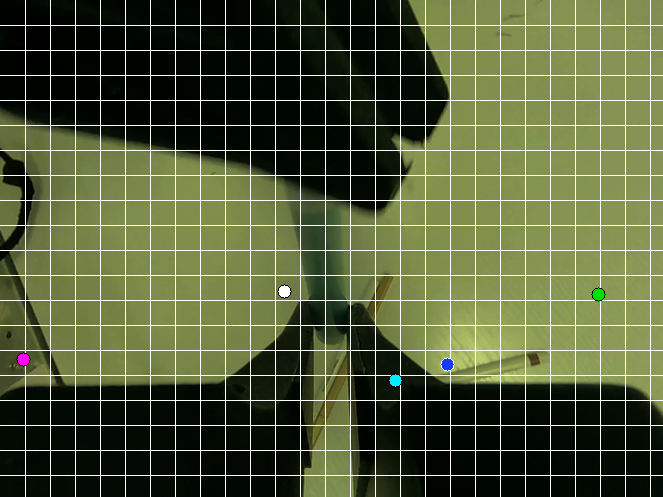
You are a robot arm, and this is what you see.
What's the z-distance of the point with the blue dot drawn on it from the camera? I'd estimate 28.6 centimetres.
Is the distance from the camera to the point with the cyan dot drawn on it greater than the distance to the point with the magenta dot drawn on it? no
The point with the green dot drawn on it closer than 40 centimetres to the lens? yes
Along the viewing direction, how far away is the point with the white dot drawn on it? The depth is 32.0 centimetres.
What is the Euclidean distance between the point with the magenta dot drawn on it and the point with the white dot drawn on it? About 24.3 centimetres, straight-line.
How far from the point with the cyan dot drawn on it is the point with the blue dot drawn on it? My estimate is 22.2 centimetres.
